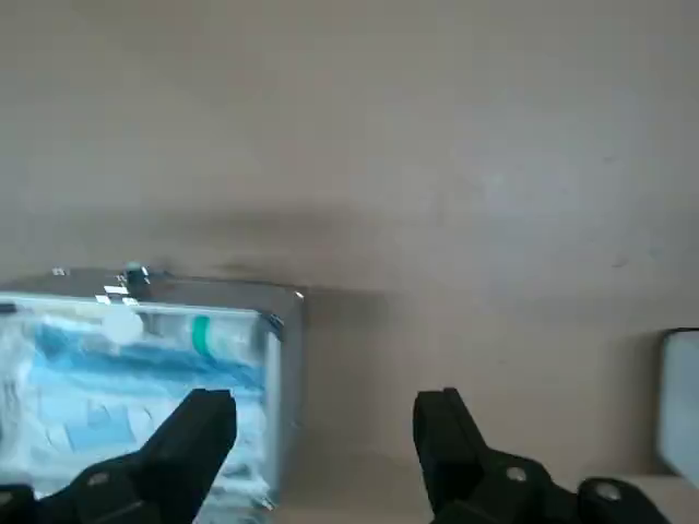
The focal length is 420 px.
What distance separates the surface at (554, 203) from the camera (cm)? 40.6 cm.
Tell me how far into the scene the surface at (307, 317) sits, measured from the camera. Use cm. Roughly 42.7 cm.
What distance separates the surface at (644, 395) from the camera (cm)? The depth is 42.7 cm.
